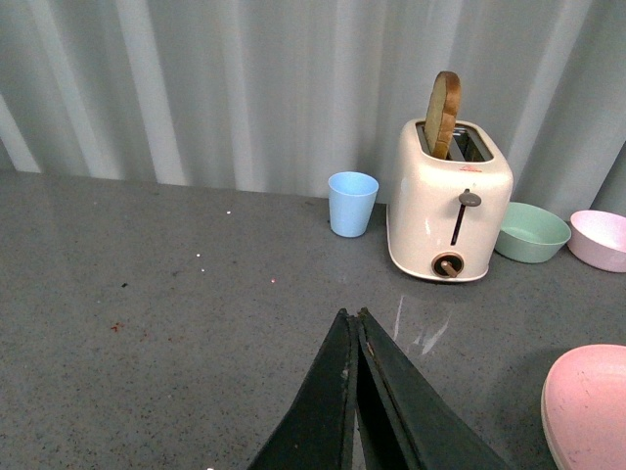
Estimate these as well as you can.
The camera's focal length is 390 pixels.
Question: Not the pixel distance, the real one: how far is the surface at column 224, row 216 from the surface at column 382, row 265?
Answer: Approximately 28.0 cm.

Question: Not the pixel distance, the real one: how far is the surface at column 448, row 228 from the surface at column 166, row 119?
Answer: Approximately 50.8 cm.

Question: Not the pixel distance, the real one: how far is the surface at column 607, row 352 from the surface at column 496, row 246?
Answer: Approximately 21.9 cm.

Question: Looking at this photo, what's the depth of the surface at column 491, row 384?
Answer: I'd estimate 39.8 cm.

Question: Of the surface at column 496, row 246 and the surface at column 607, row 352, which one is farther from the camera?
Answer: The surface at column 496, row 246, by depth.

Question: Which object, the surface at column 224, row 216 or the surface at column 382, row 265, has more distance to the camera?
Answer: The surface at column 224, row 216 sits farther back.

